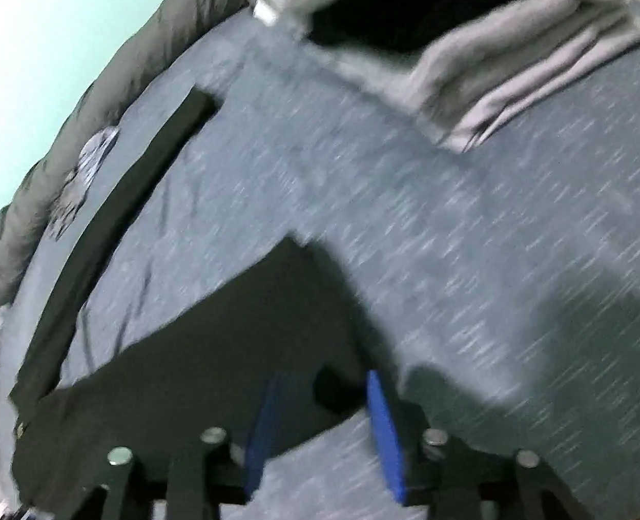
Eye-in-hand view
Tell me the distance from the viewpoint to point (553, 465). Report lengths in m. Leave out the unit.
0.088
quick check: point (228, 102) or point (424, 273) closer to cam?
point (424, 273)
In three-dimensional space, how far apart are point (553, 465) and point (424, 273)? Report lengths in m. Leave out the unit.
0.120
